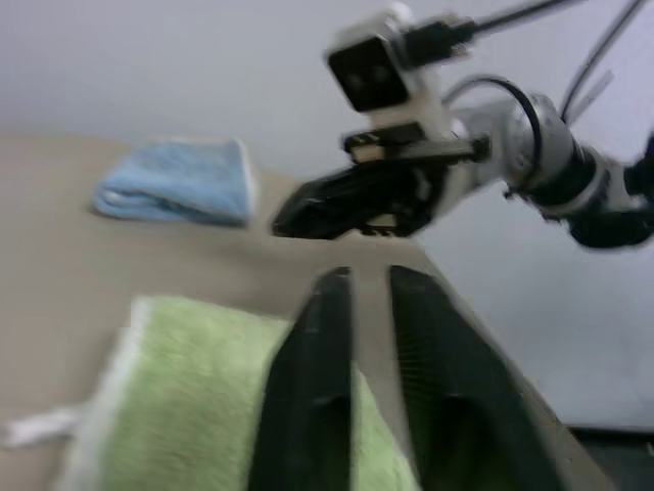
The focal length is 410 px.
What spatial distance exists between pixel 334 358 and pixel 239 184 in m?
0.339

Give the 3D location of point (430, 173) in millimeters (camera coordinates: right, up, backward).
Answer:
(60, 41, -227)

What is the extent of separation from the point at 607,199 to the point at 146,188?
1.236 ft

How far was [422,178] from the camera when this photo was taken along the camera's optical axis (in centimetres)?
22.8

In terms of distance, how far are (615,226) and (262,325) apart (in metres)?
0.289

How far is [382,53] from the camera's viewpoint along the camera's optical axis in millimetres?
202

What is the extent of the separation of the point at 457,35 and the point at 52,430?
9.85 inches

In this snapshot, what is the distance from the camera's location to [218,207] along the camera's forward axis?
1.196ft

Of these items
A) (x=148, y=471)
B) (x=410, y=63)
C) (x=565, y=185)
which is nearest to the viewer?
(x=148, y=471)

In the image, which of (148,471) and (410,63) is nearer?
(148,471)

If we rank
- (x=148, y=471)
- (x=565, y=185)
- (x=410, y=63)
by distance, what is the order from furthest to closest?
1. (x=565, y=185)
2. (x=410, y=63)
3. (x=148, y=471)

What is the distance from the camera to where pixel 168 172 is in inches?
14.74

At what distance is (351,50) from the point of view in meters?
0.207

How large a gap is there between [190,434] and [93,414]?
4.1 centimetres

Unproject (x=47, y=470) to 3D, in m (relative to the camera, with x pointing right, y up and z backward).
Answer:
(-0.104, -0.084, -0.146)

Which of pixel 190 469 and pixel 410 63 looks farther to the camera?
pixel 410 63

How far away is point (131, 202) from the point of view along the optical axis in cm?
34.3

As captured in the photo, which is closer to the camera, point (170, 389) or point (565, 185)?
point (170, 389)

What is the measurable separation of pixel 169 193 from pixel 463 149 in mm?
255

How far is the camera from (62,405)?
0.560 feet

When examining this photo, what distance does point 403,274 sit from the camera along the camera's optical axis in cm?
8.8

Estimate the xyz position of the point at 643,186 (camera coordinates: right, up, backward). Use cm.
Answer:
(23.5, 4.4, -29.1)

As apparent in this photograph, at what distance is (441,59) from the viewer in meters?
0.201
